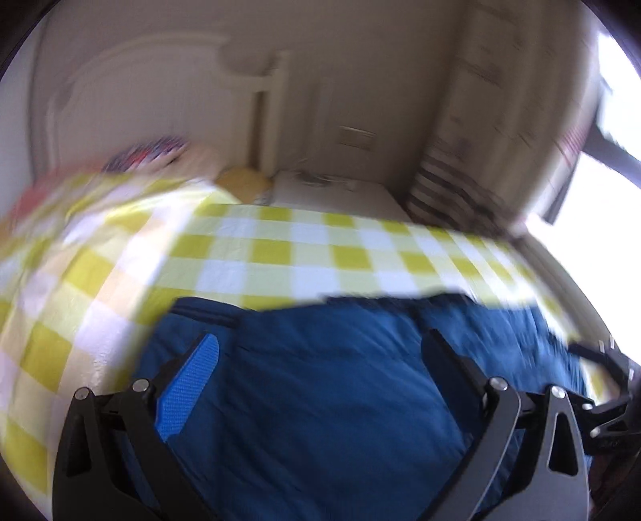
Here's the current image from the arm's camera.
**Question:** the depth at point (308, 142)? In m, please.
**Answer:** Its depth is about 1.012 m.

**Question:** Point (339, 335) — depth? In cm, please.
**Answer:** Roughly 21.8 cm from the viewpoint.

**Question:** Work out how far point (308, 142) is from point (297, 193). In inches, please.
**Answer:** I get 11.8 in.

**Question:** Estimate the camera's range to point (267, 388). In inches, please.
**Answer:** The camera is 6.8 in from point (267, 388).

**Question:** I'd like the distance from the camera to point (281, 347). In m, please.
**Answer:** The camera is 0.201 m from point (281, 347).

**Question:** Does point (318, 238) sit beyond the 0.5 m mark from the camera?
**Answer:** no

